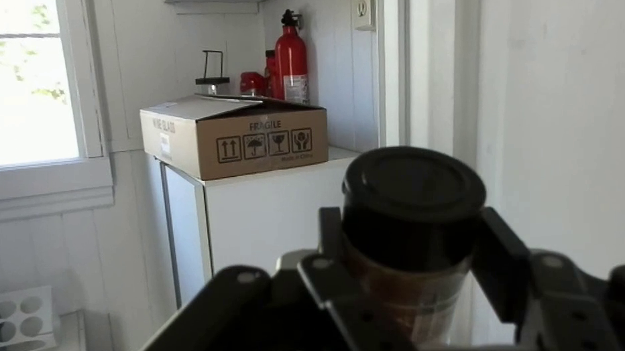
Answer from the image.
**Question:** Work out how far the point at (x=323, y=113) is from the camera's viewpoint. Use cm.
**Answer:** 98 centimetres

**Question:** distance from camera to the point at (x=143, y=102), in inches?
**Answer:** 53 inches

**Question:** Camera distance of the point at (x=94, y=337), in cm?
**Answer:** 140 centimetres

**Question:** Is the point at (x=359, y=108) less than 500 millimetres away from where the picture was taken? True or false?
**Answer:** False

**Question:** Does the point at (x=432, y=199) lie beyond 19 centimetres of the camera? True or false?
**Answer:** False

